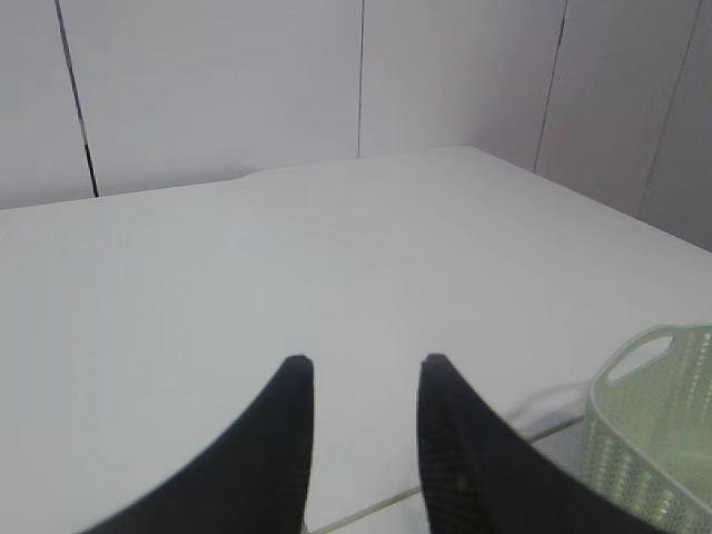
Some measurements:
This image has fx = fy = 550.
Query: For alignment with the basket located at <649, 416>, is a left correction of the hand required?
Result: no
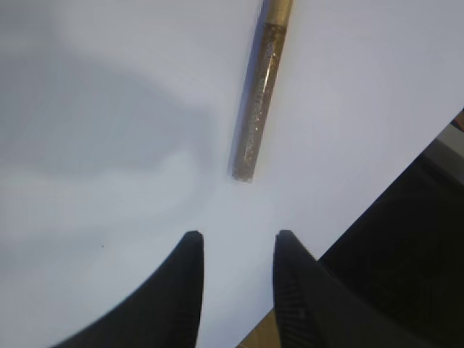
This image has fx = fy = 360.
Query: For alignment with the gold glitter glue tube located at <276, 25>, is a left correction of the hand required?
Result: no
